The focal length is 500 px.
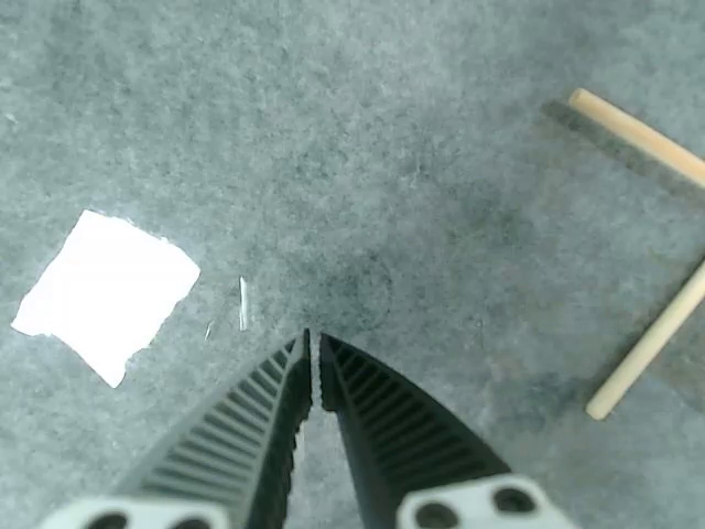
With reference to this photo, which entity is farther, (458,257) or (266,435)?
(458,257)

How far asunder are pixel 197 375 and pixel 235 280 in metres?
0.030

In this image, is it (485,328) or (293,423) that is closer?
(293,423)

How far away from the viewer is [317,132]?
0.433ft

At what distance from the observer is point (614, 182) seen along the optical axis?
5.62 inches

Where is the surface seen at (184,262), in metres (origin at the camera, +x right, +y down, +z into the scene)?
(-0.045, -0.001, 0.136)

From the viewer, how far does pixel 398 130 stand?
134 mm

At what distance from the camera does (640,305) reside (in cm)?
15.2

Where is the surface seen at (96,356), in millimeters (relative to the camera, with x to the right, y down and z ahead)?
(-71, 25, 139)

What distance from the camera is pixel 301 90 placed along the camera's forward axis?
0.129 metres

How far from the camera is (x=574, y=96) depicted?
136 mm

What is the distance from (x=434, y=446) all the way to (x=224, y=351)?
77 millimetres

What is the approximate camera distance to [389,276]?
0.467ft

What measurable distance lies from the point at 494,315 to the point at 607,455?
6.4 cm

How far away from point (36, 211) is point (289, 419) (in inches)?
3.46

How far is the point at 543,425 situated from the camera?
158mm

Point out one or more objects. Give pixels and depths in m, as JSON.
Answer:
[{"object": "white paper scrap", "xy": [105, 292], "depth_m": 0.135}]

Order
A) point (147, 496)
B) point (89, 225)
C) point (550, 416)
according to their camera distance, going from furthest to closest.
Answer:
1. point (550, 416)
2. point (89, 225)
3. point (147, 496)
